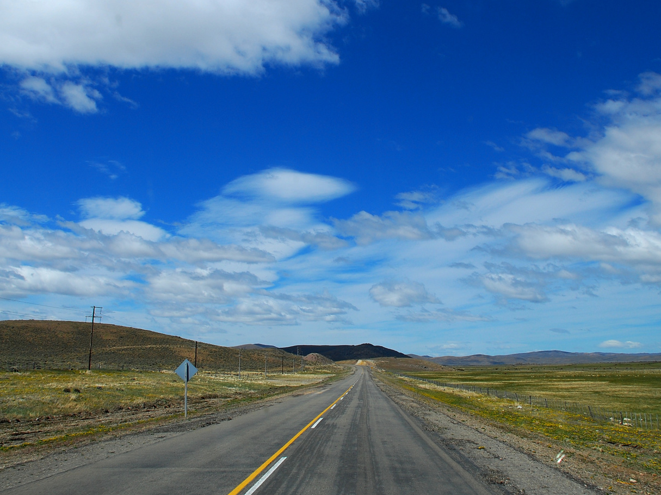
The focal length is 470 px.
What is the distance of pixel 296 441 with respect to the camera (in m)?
15.0

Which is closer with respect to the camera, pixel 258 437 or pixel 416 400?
pixel 258 437

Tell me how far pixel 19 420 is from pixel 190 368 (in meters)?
7.56

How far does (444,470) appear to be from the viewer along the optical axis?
10.8m

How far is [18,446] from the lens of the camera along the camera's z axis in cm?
1478

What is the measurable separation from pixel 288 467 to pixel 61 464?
537cm

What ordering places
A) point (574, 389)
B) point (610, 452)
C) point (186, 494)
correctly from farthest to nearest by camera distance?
point (574, 389) → point (610, 452) → point (186, 494)

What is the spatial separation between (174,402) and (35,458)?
882 inches

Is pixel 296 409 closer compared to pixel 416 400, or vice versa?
pixel 296 409

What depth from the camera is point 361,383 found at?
220 feet

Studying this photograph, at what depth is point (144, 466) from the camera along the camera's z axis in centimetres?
1125

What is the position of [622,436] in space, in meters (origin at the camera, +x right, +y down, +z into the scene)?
(12.32, 8.03, 19.33)

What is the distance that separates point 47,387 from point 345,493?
104ft

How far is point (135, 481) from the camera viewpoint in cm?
975

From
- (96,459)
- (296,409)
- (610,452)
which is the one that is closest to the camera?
(96,459)

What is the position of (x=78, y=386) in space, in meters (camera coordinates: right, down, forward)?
(-18.27, 10.24, 36.11)

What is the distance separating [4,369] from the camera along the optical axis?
54773 millimetres

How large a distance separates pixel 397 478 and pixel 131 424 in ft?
46.2

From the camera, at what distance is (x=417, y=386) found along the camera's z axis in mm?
65895

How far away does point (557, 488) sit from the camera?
9.45 meters

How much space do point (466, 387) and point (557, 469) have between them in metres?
61.9

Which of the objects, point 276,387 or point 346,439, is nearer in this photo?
point 346,439

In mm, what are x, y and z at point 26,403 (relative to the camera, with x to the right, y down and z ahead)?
(-15639, 8162, 25825)
